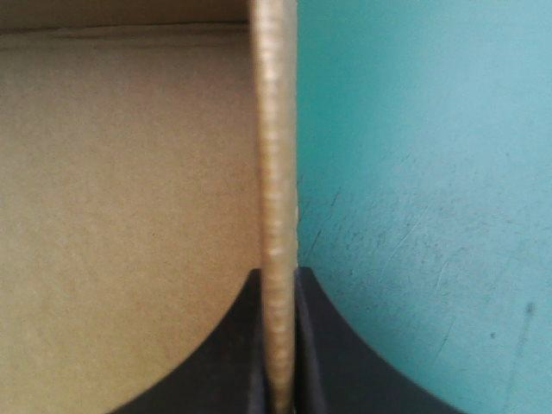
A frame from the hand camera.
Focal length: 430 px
Check: the spot at (342,226) nearer than 43 cm to camera?
1) Yes
2) No
1
What depth would a depth sensor at the camera report for the spot at (314,399)?
1) 3.1 cm
2) 6.2 cm
2
I'm wondering how far the spot at (314,399) is from the spot at (342,226).
1) 28.3 cm
2) 8.9 cm
3) 15.8 cm
1
Looking at this photo, what's the depth of the spot at (358,347)?
1) 4.7 cm
2) 8.0 cm
2
Given 4 cm, is the spot at (207,392) nearer the camera than that?
1) Yes
2) No
2
What's the depth of the spot at (380,241) in this frame?
1) 34.1 cm
2) 3.5 cm
3) 15.9 cm
4) 7.4 cm
1
The spot at (239,323): more than 20 cm from the lens or not?
1) No
2) Yes
1
How far from the camera would you say the spot at (374,372) is?
1) 1.2 cm
2) 7.1 cm
3) 4.0 cm
4) 2.2 cm
2
